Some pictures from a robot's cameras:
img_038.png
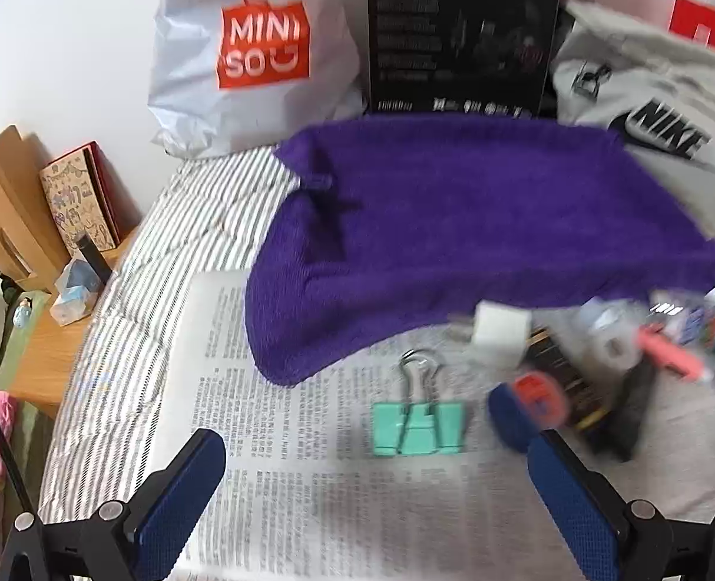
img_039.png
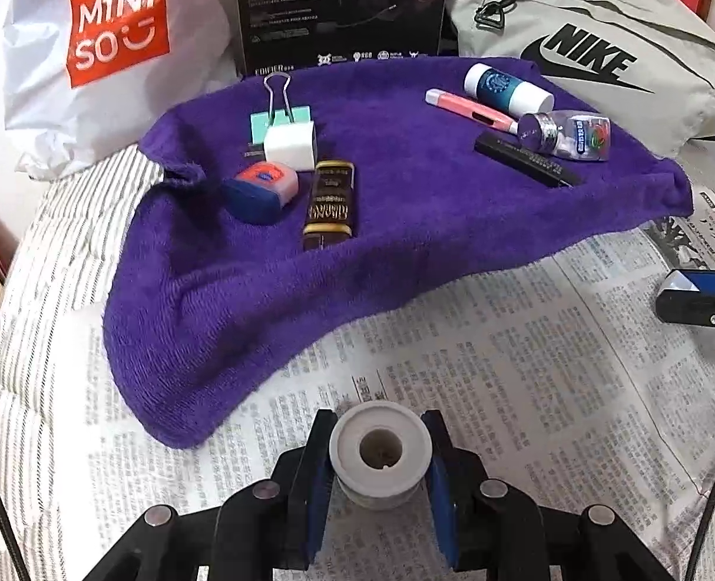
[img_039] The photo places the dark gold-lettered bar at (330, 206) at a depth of 17.5 cm.
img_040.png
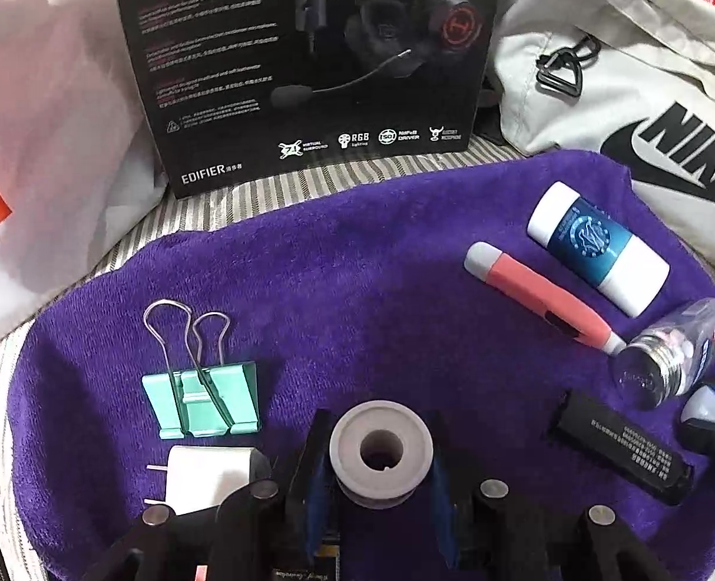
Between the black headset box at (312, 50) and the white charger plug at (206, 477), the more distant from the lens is the black headset box.
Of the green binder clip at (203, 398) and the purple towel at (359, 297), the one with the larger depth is the purple towel.
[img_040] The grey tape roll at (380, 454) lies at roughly 10.1 cm from the camera.
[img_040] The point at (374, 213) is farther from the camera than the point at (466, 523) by 9.3 cm.
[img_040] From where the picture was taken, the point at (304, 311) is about 15.2 cm away.
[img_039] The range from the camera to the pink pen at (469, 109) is 25.4 cm.
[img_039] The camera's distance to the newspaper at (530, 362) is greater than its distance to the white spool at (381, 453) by 3.9 cm.
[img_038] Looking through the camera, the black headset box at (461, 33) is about 30.8 cm away.
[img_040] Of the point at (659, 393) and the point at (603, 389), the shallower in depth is the point at (659, 393).
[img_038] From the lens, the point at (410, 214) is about 26.4 cm away.
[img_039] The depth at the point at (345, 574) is 9.2 cm.
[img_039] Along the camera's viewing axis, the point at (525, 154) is 21.0 cm out.
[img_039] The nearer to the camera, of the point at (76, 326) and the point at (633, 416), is the point at (633, 416).
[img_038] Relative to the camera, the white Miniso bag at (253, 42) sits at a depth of 25.8 cm.
